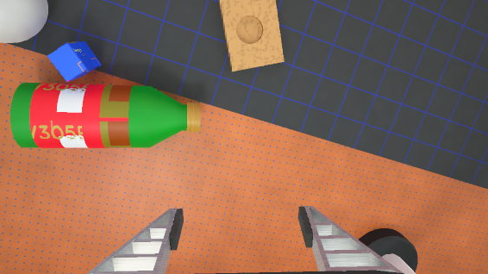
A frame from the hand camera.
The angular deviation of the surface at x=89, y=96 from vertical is 40 deg.
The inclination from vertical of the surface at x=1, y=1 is 67 deg.
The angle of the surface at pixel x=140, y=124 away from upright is 90 deg.
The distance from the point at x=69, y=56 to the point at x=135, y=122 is 3 in.
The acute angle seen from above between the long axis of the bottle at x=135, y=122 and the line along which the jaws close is 4 deg.
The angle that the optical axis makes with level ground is 71 deg.
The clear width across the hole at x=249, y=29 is 1 in.
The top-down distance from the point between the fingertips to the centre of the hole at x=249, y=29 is 4 in.
